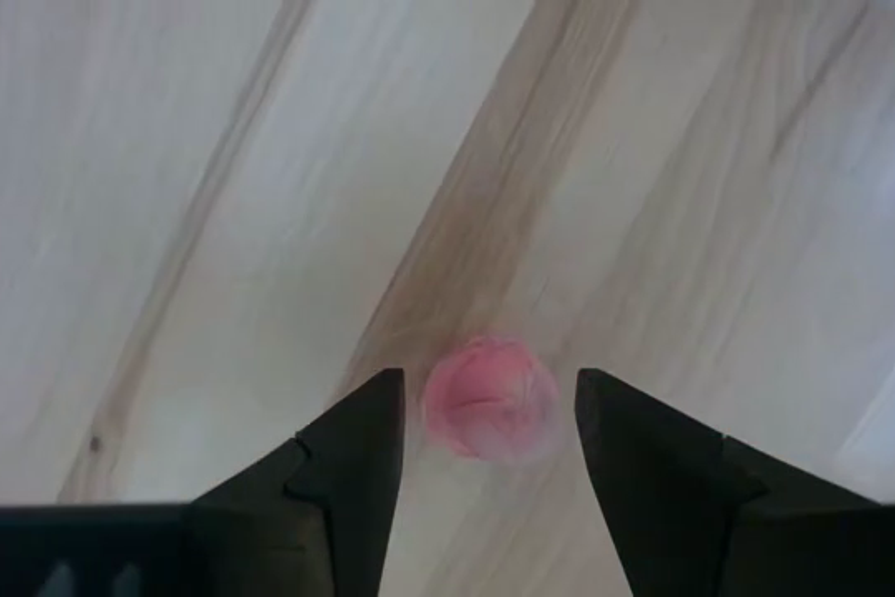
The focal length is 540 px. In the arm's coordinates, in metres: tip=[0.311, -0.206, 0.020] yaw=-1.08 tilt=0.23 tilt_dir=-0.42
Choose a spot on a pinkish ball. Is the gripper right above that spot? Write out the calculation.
Pinkish ball: at (489, 398)
Where the gripper would land: (475, 368)
Offset right in the image: about 0.003 m
Offset up in the image: about -0.007 m
Image right, in the arm's axes = (cos(yaw), sin(yaw)) = (cos(-1.08), sin(-1.08)) = (0.471, -0.882)
Image up, in the arm's axes = (-sin(yaw), cos(yaw)) = (0.882, 0.471)
Move = offset right * image right + offset up * image up = 0.003 * (0.471, -0.882) + (-0.007) * (0.882, 0.471) = (-0.005, -0.006) m
Goal = tip + move = (0.311, -0.206) + (-0.005, -0.006) = (0.306, -0.212) m
Distance to move = sqrt((-0.005)^2 + (-0.006)^2) = 0.008 m
Lined up (within 0.02 m)? 0.008 < 0.02, so yes
